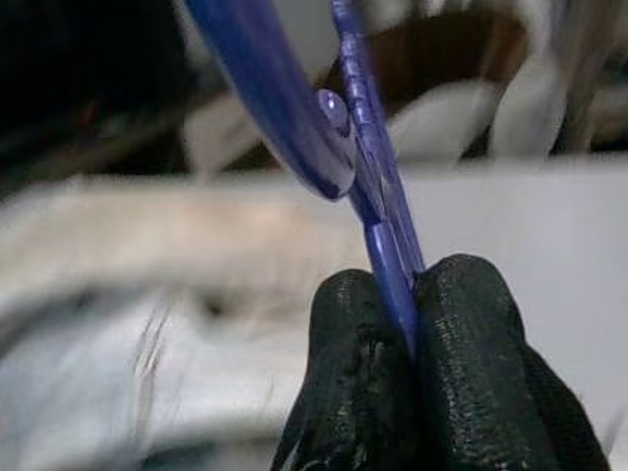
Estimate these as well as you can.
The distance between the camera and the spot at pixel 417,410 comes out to 68 mm.
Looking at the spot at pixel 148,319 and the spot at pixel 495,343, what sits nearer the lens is the spot at pixel 495,343.
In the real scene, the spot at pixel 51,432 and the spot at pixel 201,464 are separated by 67 mm, point to point.
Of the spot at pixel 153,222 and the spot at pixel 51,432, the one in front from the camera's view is the spot at pixel 51,432.
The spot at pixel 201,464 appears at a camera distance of 293 mm.
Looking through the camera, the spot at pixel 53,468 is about 281 mm away.
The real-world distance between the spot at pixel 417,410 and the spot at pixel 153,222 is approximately 307 mm.
